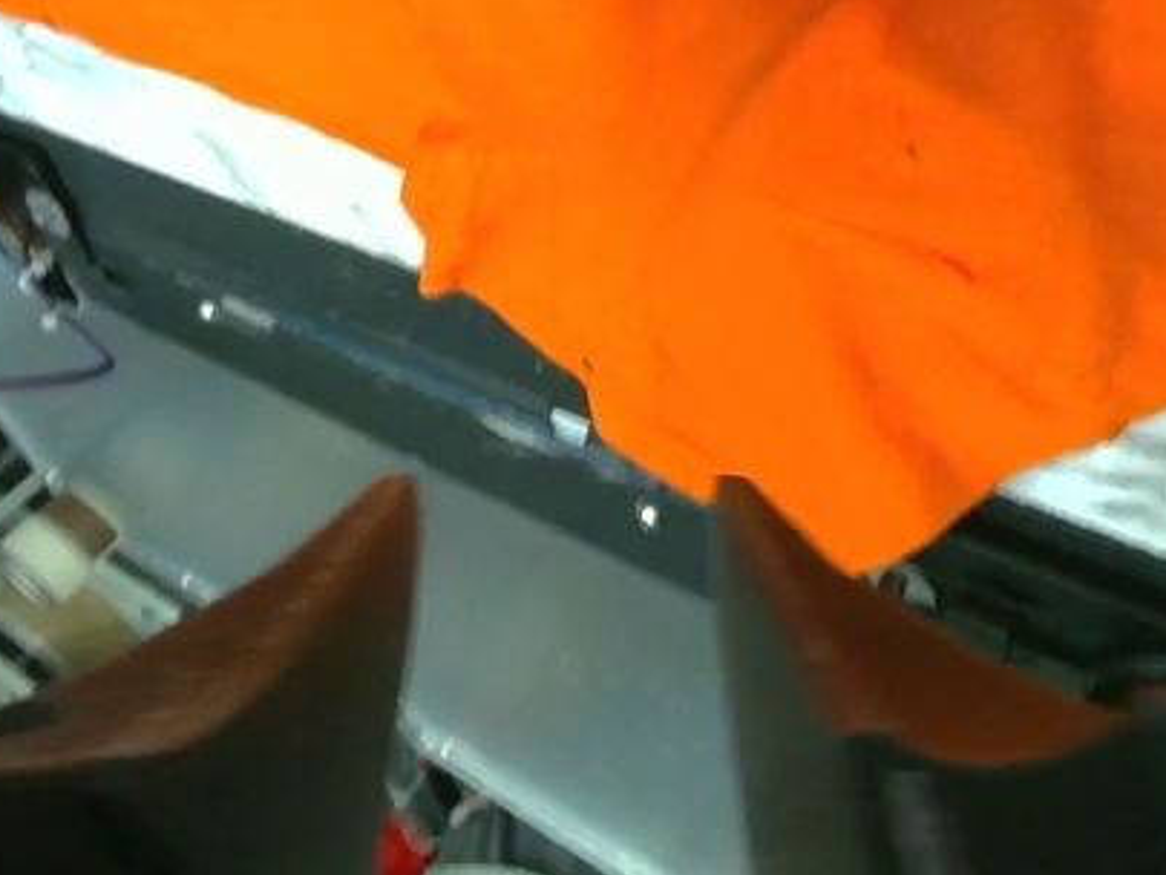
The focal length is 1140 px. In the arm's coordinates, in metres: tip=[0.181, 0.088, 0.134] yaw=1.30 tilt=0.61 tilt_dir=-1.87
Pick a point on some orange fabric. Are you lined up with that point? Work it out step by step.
Orange fabric: at (893, 56)
Spot straight below the gripper: (930, 68)
Error right in the picture ~ -0.007 m
Error up in the picture ~ -0.001 m
Picture right, in the arm's axes = (cos(yaw), sin(yaw)) = (cos(1.30), sin(1.30)) = (0.267, 0.964)
Picture up, in the arm's axes = (-sin(yaw), cos(yaw)) = (-0.964, 0.267)
Move = error right * picture right + error up * picture up = -0.007 * (0.267, 0.964) + (-0.001) * (-0.964, 0.267) = (-0.001, -0.007) m
Target = tip + move = (0.181, 0.088) + (-0.001, -0.007) = (0.180, 0.081) m
Distance to move = sqrt((-0.001)**2 + (-0.007)**2) = 0.007 m
Lined up (within 0.02 m)? 0.007 < 0.02, so yes
